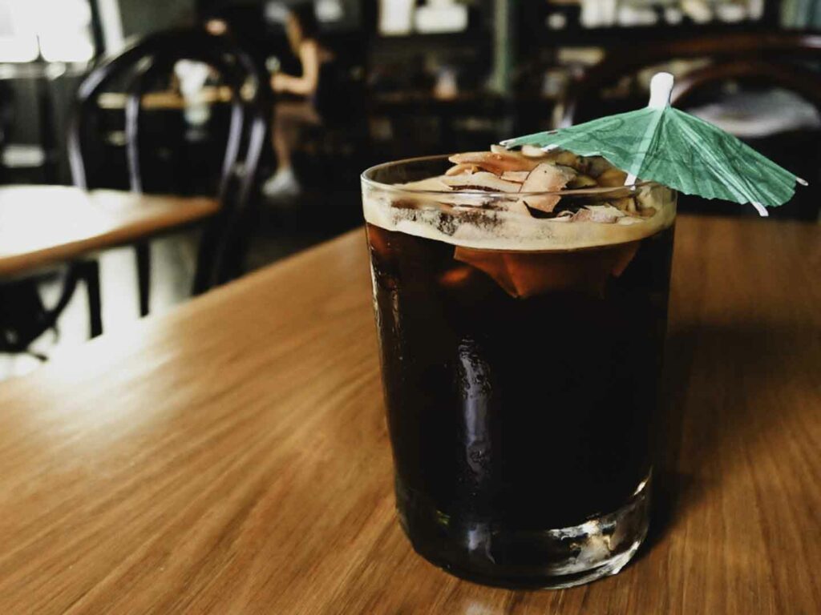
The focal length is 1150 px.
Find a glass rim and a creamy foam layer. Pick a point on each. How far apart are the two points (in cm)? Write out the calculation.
Glass rim: pixel (483, 193), depth: about 28.9 cm
Creamy foam layer: pixel (506, 221), depth: about 29.1 cm
Difference in the image plane: about 0.9 cm
Depth difference = 29.1 - 28.9 = 0.2 cm
Straight-line distance = sqrt(difference in the image plane^2 + depth difference^2) = sqrt(0.9^2 + 0.2^2) = 0.9 cm
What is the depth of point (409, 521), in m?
0.337
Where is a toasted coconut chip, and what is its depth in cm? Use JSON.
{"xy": [495, 161], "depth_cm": 31.5}
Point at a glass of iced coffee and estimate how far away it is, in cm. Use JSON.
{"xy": [519, 357], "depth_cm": 30.6}
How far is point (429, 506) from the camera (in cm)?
33.0
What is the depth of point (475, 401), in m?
0.314
